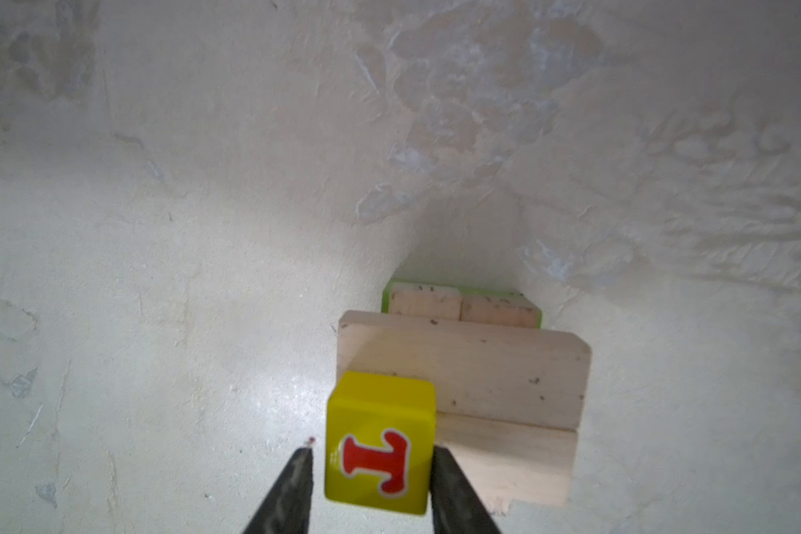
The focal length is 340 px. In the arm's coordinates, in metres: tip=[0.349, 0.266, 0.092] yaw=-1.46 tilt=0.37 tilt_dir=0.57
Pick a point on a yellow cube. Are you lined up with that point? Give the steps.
Yellow cube: at (382, 411)
Going straight down, the gripper lands at: (368, 473)
Error right in the picture ≈ 0.004 m
Error up in the picture ≈ 0.019 m
Picture right, in the arm's axes = (cos(yaw), sin(yaw)) = (cos(-1.46), sin(-1.46)) = (0.111, -0.994)
Picture up, in the arm's axes = (-sin(yaw), cos(yaw)) = (0.994, 0.111)
Move = error right · picture right + error up · picture up = 0.004 · (0.111, -0.994) + 0.019 · (0.994, 0.111) = (0.019, -0.002) m
Target = tip + move = (0.349, 0.266) + (0.019, -0.002) = (0.368, 0.264) m
Length of the move = √(0.019² + (-0.002)²) = 0.019 m
Lined up (within 0.02 m)? 0.019 < 0.02, so yes
